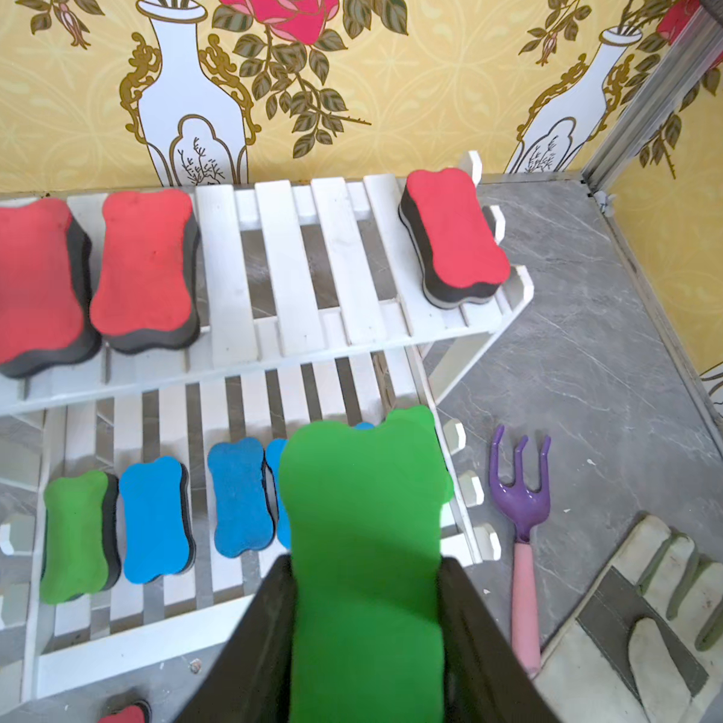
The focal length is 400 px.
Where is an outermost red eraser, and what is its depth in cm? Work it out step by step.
Location: (146, 294)
Endpoints: (145, 193), (145, 348)
Span in the image = 348 - 193 = 155 px
Physical span ~ 6.9 cm
Distance from the camera = focal length * physical span / span in the image = 400 * 6.9 / 155 = 17.8 cm
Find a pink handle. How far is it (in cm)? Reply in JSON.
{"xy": [523, 631], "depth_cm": 38.6}
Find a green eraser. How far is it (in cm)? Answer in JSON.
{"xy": [81, 555], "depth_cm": 24.9}
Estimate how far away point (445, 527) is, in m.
0.302
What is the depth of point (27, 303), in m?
0.156
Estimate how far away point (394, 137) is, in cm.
60.1
